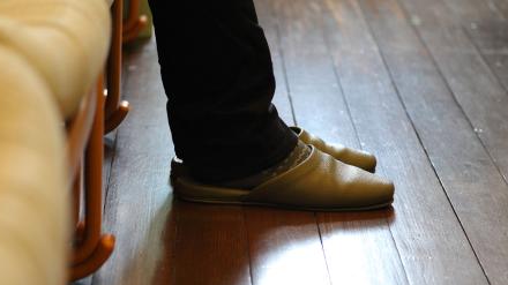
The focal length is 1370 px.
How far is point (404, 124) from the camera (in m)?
2.03
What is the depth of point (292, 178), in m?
1.73
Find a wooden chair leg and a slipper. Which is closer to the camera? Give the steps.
Wooden chair leg: at (92, 208), depth ~ 152.7 cm
Slipper: at (301, 189), depth ~ 173.7 cm
Compare the depths: 152.7 < 173.7
Closer: wooden chair leg
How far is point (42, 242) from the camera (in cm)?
98.7
